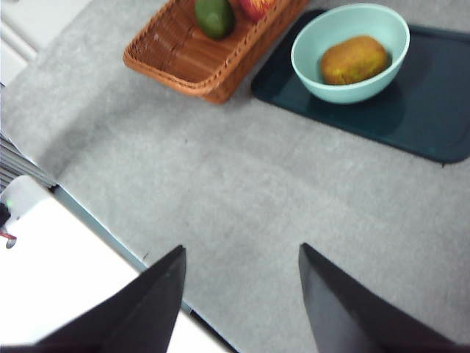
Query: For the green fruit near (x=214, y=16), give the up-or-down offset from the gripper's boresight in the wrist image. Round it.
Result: In the tool frame, the up-or-down offset from the tool line to the green fruit near (x=214, y=16) is 11 centimeters up.
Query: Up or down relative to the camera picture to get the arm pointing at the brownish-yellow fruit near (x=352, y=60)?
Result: For pointing at the brownish-yellow fruit near (x=352, y=60), the required shift in the wrist image is up.
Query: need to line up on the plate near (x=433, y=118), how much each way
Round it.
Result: The lateral and vertical move bringing the gripper in line with the plate near (x=433, y=118) is 20 centimeters to the right and 0 centimeters up.
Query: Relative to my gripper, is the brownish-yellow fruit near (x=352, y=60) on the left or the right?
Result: With respect to the fingers, the brownish-yellow fruit near (x=352, y=60) is located on the right.
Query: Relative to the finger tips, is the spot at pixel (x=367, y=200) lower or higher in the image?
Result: The spot at pixel (x=367, y=200) is higher in the image.
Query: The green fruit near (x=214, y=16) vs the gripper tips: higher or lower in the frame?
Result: In the frame, the green fruit near (x=214, y=16) appears higher than the gripper tips.
